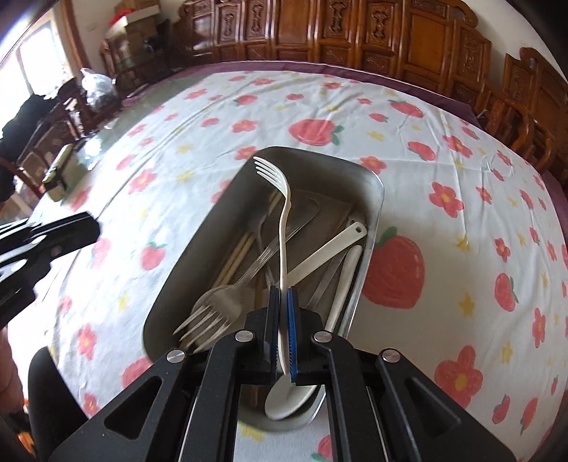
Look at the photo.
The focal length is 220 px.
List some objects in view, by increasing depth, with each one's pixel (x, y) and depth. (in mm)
1. white spoon: [284, 398]; 114 mm
2. silver metal fork: [219, 307]; 155 mm
3. metal knife: [334, 265]; 187 mm
4. wooden chopstick: [244, 245]; 200 mm
5. gray metal tray: [336, 183]; 202 mm

